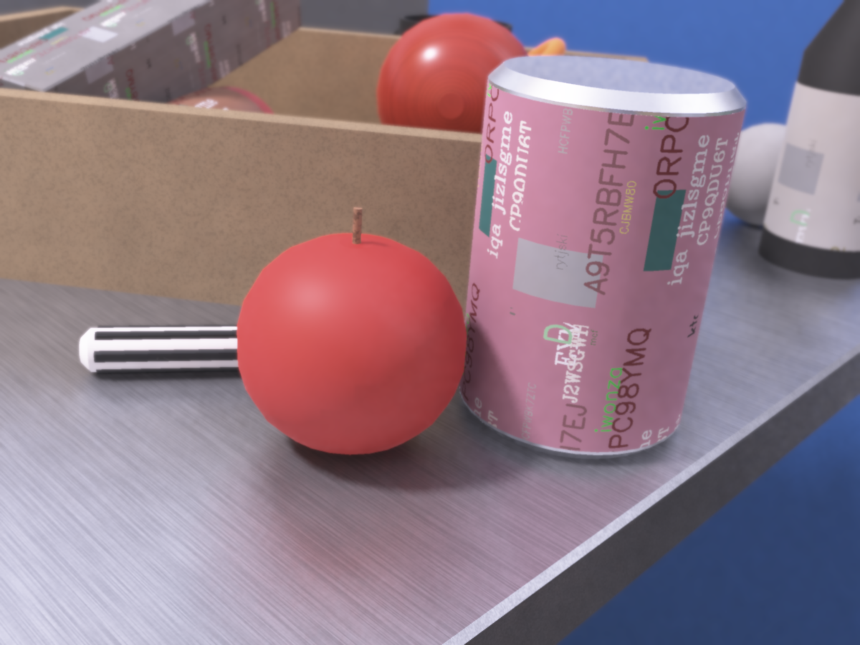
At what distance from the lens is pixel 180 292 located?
364 mm

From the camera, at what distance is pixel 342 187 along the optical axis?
13.29 inches

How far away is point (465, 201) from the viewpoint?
0.334 metres

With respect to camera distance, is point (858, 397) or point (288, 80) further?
point (858, 397)

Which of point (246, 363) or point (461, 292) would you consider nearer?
point (246, 363)

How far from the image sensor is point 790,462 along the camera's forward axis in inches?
37.29

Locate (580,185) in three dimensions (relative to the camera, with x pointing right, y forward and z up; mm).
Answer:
(40, 238, 36)

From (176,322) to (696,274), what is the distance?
0.194 meters

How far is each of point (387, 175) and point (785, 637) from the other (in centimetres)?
88.5

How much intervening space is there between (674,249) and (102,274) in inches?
9.13

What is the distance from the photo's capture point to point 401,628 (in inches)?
8.02

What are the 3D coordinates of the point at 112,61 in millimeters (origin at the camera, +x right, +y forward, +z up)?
(-135, 384, 111)

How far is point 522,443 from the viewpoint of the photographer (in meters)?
0.276

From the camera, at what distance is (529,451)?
27.7cm

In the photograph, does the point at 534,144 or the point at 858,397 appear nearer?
the point at 534,144

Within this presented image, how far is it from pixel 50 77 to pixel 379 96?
0.137m

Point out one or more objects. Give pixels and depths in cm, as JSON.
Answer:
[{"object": "can", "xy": [594, 249], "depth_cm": 24.4}]

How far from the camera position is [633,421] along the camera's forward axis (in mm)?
268
